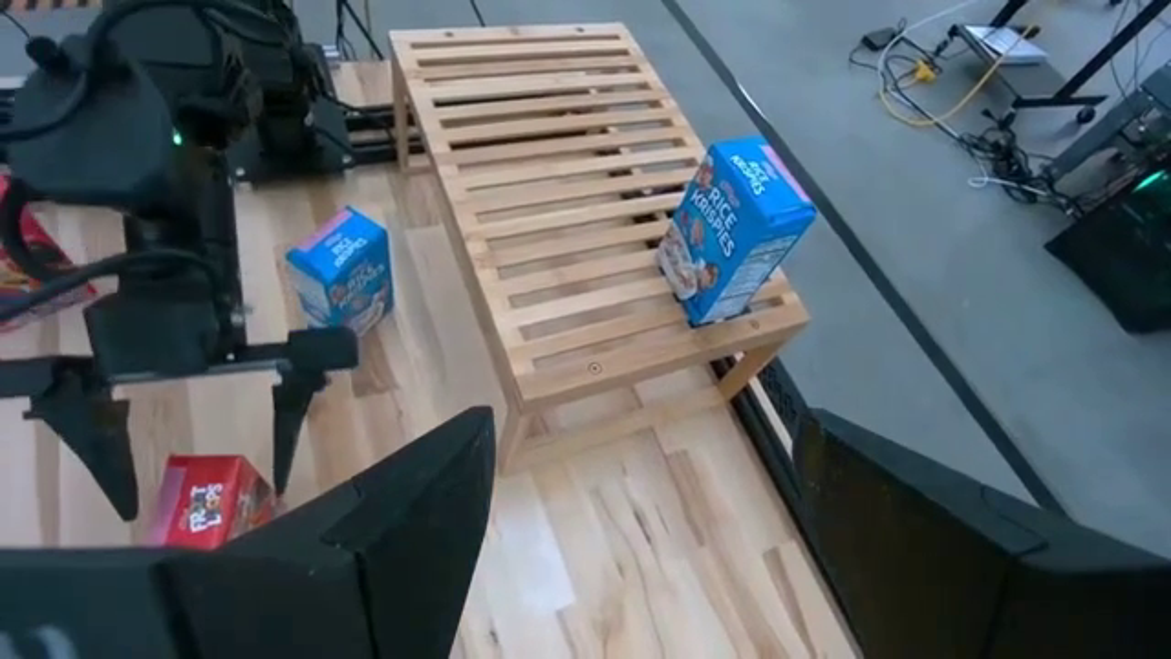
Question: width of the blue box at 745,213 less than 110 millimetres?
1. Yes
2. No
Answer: 1

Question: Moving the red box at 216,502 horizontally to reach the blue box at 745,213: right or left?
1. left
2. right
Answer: 2

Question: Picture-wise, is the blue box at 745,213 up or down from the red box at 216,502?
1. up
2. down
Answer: 1

